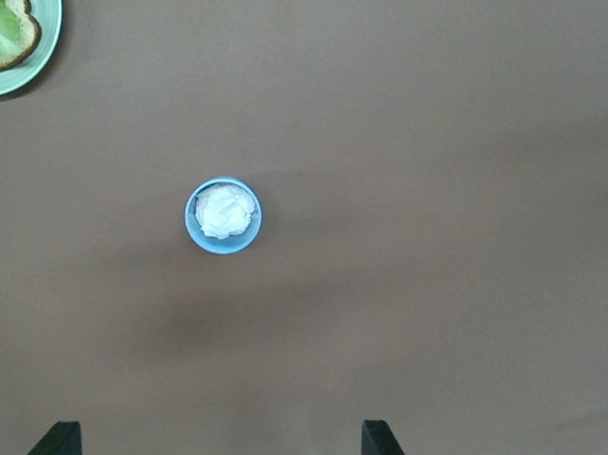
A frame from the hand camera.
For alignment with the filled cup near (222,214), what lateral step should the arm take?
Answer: Left by 2.4 cm
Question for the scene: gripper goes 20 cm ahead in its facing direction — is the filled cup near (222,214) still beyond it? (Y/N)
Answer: Y
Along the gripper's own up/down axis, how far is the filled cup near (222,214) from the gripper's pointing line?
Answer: Up by 7.2 cm
